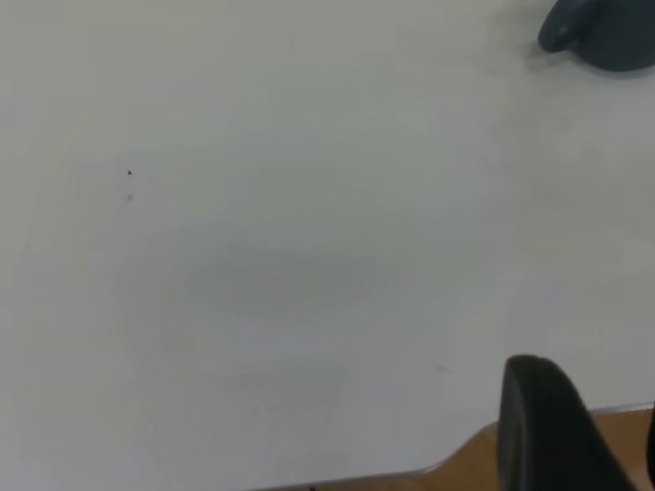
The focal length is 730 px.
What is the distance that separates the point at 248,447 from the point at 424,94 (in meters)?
0.29

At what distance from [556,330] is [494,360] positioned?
4.7 cm

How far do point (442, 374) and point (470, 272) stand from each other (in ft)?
0.24

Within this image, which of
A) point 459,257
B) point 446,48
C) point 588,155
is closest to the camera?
point 459,257

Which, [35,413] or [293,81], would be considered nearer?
[35,413]

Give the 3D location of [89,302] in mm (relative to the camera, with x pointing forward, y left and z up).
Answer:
(493, 160, -39)

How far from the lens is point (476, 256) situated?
1.660ft

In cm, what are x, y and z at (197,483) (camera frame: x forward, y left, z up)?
(44.3, 7.8, -14.3)

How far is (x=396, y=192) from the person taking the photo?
52.8 cm

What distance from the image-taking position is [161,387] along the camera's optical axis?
0.47 m

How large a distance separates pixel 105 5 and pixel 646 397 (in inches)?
19.78

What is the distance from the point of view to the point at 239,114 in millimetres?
559

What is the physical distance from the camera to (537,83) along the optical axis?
1.870 feet

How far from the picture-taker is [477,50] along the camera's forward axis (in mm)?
585

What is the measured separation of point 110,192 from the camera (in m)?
0.53

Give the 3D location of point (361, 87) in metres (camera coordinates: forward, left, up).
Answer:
(0.570, -0.027, 0.123)

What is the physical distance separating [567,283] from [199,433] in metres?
0.26

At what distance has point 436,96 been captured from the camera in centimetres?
56.5

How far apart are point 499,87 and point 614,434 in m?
0.27

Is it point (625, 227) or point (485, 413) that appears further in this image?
point (625, 227)

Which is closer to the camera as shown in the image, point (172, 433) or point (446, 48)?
point (172, 433)

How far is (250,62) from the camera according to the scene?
581 mm

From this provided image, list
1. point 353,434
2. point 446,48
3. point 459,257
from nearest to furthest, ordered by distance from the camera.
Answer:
point 353,434, point 459,257, point 446,48
